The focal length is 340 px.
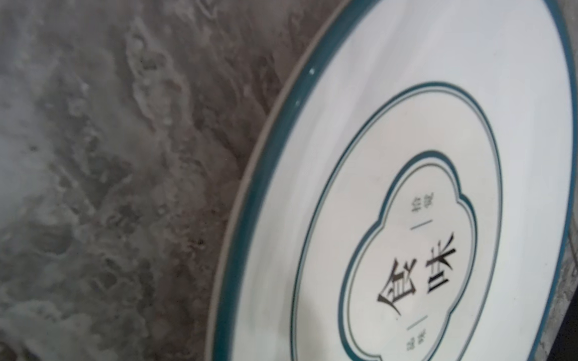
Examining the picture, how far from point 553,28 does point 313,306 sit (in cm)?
13.1

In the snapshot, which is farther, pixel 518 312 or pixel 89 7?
pixel 518 312

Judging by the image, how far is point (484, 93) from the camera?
0.405ft

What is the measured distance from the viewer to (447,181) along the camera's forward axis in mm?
125

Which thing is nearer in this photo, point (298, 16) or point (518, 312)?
point (298, 16)

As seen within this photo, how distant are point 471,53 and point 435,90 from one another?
0.68 inches

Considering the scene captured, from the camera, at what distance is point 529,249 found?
0.545 feet

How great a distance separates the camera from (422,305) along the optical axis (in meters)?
0.127

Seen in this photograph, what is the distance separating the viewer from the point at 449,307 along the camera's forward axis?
13.9 cm

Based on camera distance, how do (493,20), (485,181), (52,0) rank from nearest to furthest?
(52,0), (493,20), (485,181)

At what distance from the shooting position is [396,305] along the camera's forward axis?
0.116 meters

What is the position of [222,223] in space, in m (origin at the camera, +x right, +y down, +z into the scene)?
(-0.017, 0.010, 0.084)

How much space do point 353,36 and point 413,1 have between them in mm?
21

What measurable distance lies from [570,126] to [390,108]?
12.2 cm

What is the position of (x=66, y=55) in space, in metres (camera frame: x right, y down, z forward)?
(-0.040, -0.020, 0.064)

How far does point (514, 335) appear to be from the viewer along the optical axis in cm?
16.7

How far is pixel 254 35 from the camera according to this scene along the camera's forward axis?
0.086m

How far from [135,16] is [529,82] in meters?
0.140

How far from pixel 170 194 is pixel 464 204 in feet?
0.370

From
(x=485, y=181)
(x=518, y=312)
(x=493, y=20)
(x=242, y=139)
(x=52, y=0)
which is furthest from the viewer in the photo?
(x=518, y=312)

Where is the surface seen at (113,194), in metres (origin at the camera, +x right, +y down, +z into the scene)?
(-0.036, 0.003, 0.069)

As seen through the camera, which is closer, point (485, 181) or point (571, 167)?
point (485, 181)

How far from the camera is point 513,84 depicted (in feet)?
0.432
